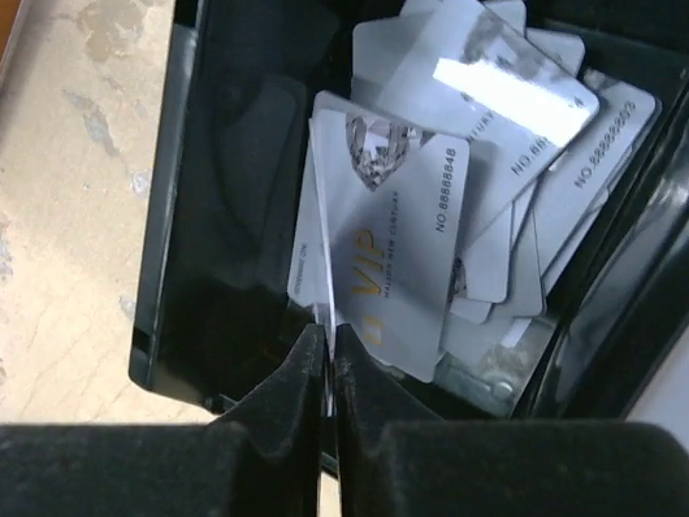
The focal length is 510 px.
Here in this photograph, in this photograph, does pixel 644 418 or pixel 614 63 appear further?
pixel 614 63

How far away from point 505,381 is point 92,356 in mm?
229

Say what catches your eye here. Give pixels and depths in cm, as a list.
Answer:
- thin credit card (321, 238): 17.9 cm
- black bin (221, 155): 13.6 cm

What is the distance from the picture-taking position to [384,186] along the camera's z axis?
16.4 centimetres

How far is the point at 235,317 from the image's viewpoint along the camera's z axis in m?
0.17

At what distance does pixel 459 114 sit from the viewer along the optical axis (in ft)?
0.51

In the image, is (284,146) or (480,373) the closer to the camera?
(284,146)

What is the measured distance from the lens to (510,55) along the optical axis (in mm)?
146

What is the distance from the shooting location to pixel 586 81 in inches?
5.64

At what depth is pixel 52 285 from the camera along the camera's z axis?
287 millimetres

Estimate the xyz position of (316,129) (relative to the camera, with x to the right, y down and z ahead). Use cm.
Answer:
(-0.9, -4.2, 16.9)

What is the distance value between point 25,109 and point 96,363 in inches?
5.59

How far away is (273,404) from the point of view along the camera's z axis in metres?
0.09

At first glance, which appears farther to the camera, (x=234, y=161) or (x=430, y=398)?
(x=430, y=398)

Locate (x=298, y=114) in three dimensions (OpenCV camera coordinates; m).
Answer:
(-0.015, -0.045, 0.162)

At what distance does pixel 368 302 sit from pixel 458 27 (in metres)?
0.09

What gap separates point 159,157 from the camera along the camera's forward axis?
12.6cm
